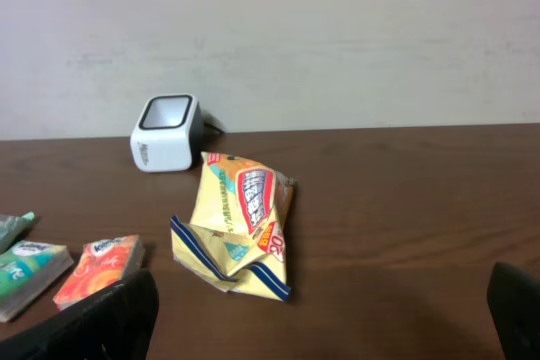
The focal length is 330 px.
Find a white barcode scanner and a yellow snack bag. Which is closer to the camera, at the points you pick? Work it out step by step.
White barcode scanner: pixel (167, 130), depth: about 47.6 cm
Yellow snack bag: pixel (227, 245), depth: about 28.5 cm
Comparison: 28.5 < 47.6
Answer: yellow snack bag
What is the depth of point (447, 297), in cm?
28.3
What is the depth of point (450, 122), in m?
0.606
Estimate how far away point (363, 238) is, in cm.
35.3
